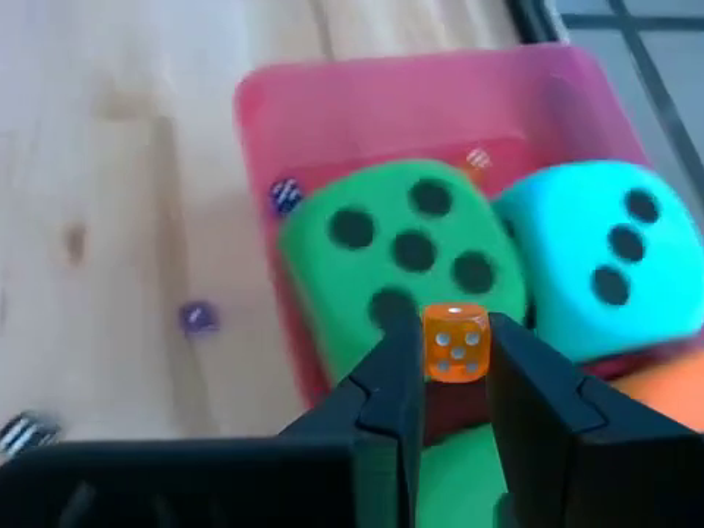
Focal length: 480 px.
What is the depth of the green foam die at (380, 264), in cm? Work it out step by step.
Physical size ≈ 8.0 cm
Edge pixels: (296, 292), (502, 224)
Size in the image = sqrt((502 - 296)^2 + (292 - 224)^2) = 217 px
Distance = focal length * physical size / size in the image = 480 * 8.0 / 217 = 17.7 cm
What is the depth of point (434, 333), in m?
0.099
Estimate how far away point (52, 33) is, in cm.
26.0
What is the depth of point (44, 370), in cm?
20.2
